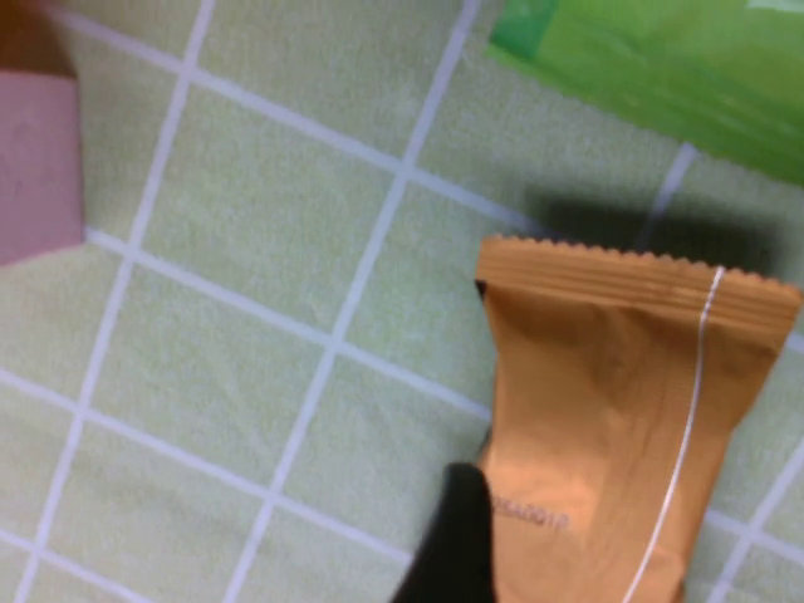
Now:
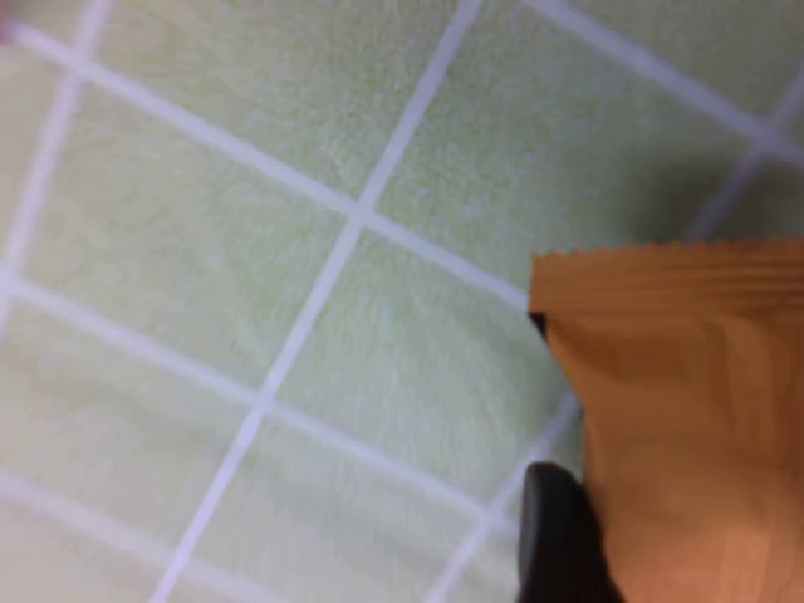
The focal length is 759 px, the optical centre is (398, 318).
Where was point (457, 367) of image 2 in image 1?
[420, 459]
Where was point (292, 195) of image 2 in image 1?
[283, 333]
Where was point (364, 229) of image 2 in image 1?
[338, 355]
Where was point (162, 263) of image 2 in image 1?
[193, 390]
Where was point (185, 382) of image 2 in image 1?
[212, 482]
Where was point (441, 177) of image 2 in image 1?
[390, 313]
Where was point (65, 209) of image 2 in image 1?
[124, 355]
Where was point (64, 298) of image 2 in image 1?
[123, 421]
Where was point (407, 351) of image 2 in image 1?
[379, 448]
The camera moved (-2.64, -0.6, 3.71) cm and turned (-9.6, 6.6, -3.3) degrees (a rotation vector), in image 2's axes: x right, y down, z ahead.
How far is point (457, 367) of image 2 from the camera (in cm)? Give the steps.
Same point in image 1: (420, 459)
Lens distortion: small
Corrected for the turn = (420, 459) rotated by (9.6, -6.6, 3.3) degrees = (328, 329)
Shift in x = 328 - 457 = -129 px
Pixels from centre = 328 - 398 = -70 px
Depth = (focal length · move right - pixels from centre · move ahead) / shift = (759 · (-2.64) - (-70) · 3.71) / (-129) = (-2003.76 - (-259.7)) / (-129) = -1744.06 / (-129) = 13.5 cm
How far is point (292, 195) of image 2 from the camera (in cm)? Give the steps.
Same point in image 1: (283, 333)
Lens distortion: small
Corrected for the turn = (283, 333) rotated by (9.6, -6.6, 3.3) degrees = (193, 194)
Shift in x = 193 - 292 = -99 px
Pixels from centre = 193 - 398 = -205 px
Depth = (focal length · move right - pixels from centre · move ahead) / shift = (759 · (-2.64) - (-205) · 3.71) / (-99) = (-2003.76 - (-760.55)) / (-99) = -1243.21 / (-99) = 12.6 cm
